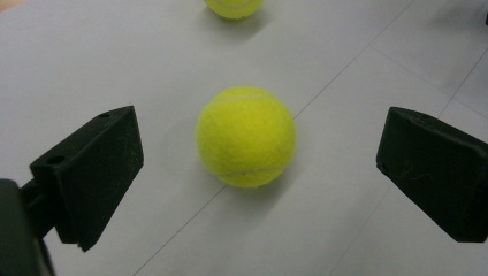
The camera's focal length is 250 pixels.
Operator: How wide is the tennis ball near x=246, y=124 where the fingers would close on it (millimetres)? Number only.
Robot: 61
